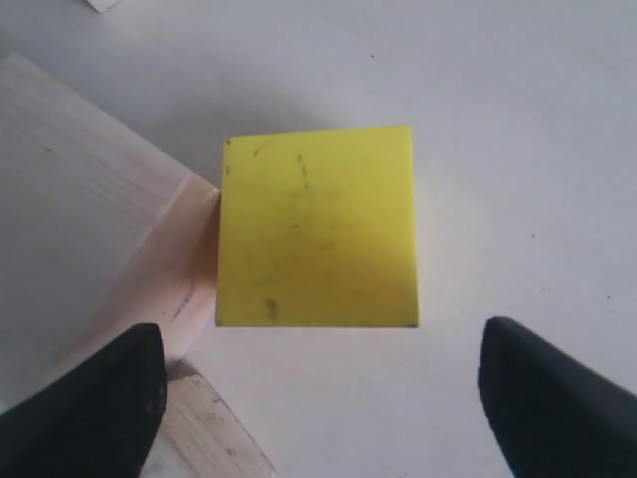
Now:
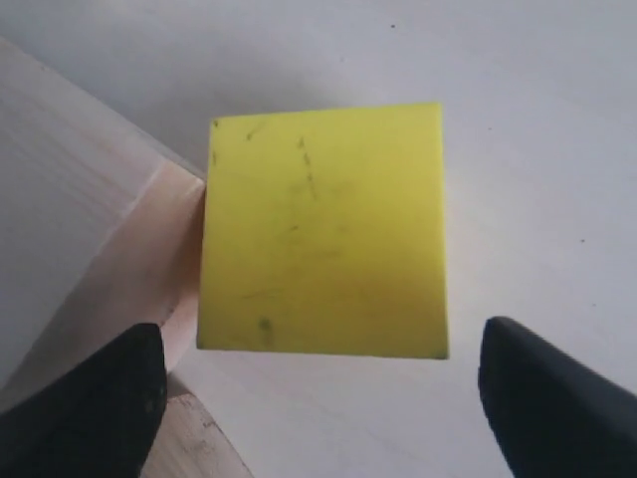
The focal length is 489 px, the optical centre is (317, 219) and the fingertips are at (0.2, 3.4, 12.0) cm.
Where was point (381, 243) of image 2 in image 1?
[365, 234]
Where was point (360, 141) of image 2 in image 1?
[348, 155]
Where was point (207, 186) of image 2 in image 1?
[222, 193]
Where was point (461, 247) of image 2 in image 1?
[431, 240]
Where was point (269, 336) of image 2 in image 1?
[274, 313]
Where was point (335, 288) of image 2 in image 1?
[329, 270]
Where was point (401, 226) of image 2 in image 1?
[381, 220]
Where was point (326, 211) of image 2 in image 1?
[321, 211]
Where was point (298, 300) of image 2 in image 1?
[299, 281]
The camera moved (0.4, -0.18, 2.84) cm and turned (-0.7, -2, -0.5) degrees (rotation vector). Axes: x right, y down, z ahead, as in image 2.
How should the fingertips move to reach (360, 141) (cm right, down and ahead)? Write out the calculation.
In image 1: (348, 155)
Lens distortion: small
Without the rotation = (348, 155) rotated by (0.7, 2, 0.5) degrees = (366, 149)
Shift in y = 149 − 141 = 8 px, too small to triangulate
Depth ≈ 11.9 cm
Right of the camera = (x − centre x) × depth ÷ focal length = (360 − 317) × 11.9 ÷ 489 = 1.0 cm
Down from the camera = (y − centre y) × depth ÷ focal length = (141 − 219) × 11.9 ÷ 489 = -1.9 cm
From the fingertips = (right, down, depth) − fingertips = (1.0, -1.9, 11.9) − (0.2, 3.4, 12.0) = (0.8, -5.3, -0.1) cm
Between the fingers? no
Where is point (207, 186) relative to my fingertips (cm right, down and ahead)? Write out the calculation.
In image 1: (222, 193)
Lens distortion: small
Without the rotation = (222, 193) rotated by (0.7, 2, 0.5) degrees = (240, 186)
Shift in x = 240 − 207 = 33 px
Pixels from centre = 240 − 317 = -77 px
Depth = (focal length × move right − pixels from centre × move ahead) ÷ shift = (489 × 0.4 − (-77) × 2.84) ÷ 33 = (195.6 − (-218.68)) ÷ 33 = 414.28 ÷ 33 = 12.6 cm
Right of the camera = (x − centre x) × depth ÷ focal length = (207 − 317) × 12.6 ÷ 489 = -2.8 cm
Down from the camera = (y − centre y) × depth ÷ focal length = (186 − 219) × 12.6 ÷ 489 = -0.9 cm
From the fingertips = (right, down, depth) − fingertips = (-2.8, -0.9, 12.6) − (0.2, 3.4, 12.0) = (-3.0, -4.3, 0.6) cm
Between the fingers? no
